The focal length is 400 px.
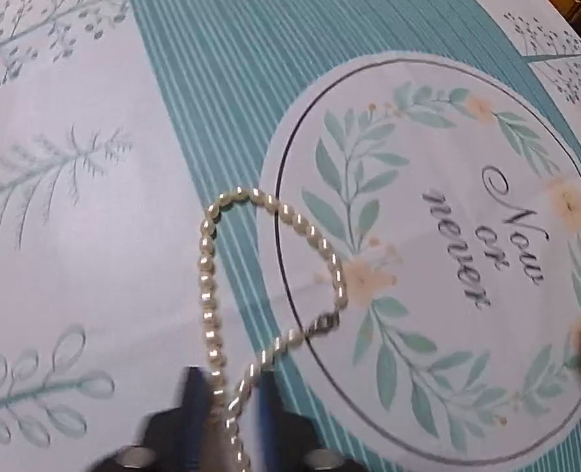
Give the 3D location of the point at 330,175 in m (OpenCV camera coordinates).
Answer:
(0.016, -0.024, 0.157)

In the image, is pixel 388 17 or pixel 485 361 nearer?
pixel 485 361

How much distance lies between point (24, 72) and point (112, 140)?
73 mm

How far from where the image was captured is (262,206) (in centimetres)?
14.7

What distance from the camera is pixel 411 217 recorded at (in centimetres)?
15.7

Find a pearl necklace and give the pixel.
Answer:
[209,282]

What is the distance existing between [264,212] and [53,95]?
0.112 m

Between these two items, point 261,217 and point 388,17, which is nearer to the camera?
point 261,217

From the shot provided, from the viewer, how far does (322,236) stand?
148 mm

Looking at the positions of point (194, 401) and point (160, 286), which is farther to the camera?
point (160, 286)

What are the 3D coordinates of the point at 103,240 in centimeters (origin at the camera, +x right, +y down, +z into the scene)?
(-6.7, 0.1, 13.3)

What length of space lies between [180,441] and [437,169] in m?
0.148

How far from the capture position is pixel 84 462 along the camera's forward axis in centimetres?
10.6

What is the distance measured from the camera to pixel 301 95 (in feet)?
0.553

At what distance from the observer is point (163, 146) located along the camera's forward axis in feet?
0.490

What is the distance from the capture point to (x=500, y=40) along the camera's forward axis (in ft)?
0.719

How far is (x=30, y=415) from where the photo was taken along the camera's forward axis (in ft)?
0.351

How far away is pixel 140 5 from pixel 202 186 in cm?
11.9
